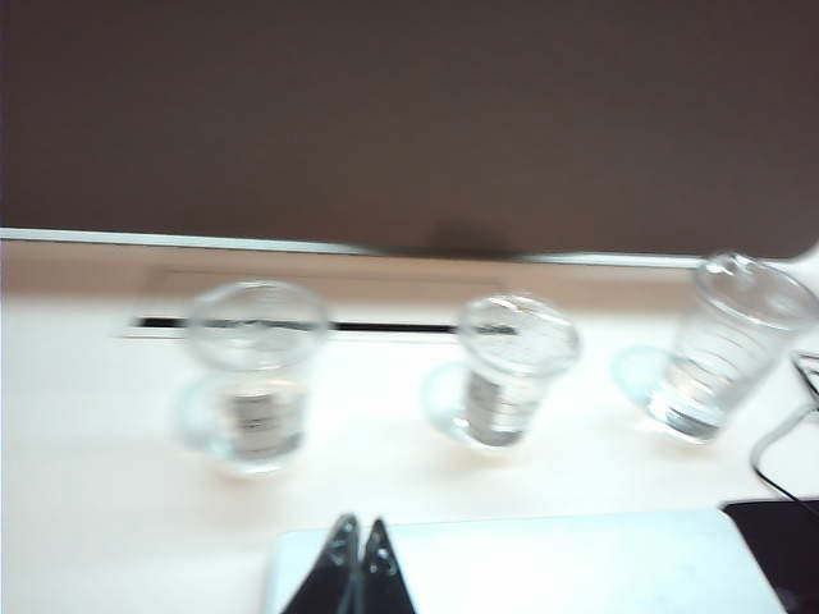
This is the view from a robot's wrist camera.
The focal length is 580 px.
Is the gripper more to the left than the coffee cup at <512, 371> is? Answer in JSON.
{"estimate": true}
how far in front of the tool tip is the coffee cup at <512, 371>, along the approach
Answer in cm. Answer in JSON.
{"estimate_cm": 27.2}
